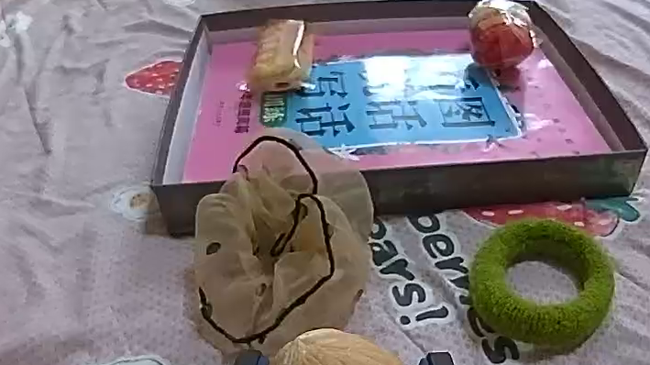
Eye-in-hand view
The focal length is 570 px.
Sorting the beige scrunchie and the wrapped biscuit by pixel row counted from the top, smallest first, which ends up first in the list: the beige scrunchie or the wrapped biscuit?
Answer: the wrapped biscuit
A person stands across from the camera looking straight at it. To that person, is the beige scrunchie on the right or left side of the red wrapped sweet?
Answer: right
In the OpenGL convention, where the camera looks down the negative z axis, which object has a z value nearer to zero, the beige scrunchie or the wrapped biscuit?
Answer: the beige scrunchie
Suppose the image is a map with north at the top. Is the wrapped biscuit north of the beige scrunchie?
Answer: yes
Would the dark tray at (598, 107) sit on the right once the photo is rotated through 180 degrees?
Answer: no
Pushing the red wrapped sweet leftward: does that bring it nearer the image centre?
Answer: yes
